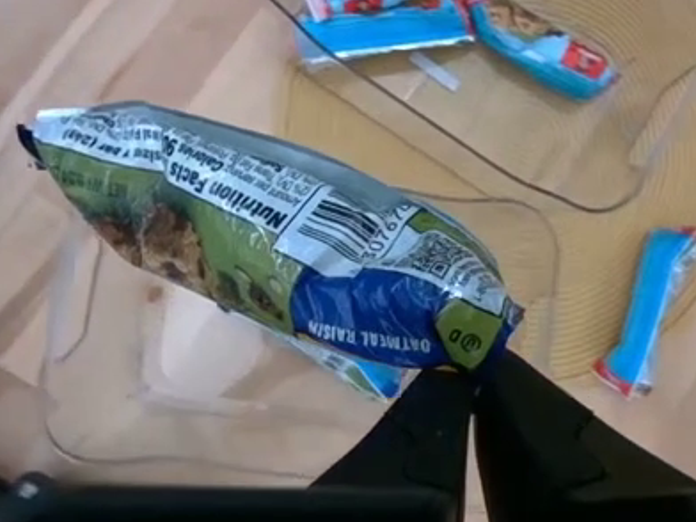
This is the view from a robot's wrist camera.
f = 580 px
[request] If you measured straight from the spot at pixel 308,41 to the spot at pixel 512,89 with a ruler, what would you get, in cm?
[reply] 15.2
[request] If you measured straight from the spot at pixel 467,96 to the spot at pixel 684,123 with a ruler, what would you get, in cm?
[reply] 17.6
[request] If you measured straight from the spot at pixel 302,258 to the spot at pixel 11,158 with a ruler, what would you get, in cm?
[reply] 38.1
